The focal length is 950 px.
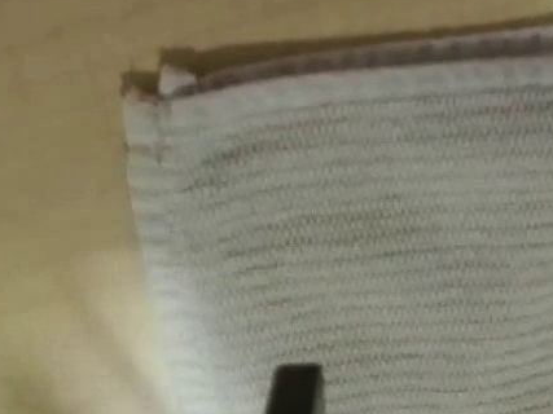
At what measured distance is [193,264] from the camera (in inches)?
11.94

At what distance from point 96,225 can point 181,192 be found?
0.028 metres

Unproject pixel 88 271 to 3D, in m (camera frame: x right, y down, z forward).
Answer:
(-0.057, 0.020, 0.303)

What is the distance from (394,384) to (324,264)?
0.052 m

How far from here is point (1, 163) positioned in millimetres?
292

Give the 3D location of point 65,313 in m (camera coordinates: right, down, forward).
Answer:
(-0.065, 0.034, 0.307)

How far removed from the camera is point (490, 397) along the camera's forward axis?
324 mm

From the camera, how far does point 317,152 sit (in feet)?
0.967

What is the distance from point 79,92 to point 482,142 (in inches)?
4.75

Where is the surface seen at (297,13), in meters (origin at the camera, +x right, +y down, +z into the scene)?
(0.007, -0.056, 0.285)

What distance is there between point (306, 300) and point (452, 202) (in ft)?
0.189

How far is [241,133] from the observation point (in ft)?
0.951

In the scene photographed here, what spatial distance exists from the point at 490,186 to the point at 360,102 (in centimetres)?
5.0

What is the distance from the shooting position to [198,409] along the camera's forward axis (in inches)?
12.61

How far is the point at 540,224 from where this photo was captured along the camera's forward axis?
1.002 feet

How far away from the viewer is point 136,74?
0.289 metres

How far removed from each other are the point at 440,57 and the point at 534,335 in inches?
4.02

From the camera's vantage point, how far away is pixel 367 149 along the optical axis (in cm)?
29.6
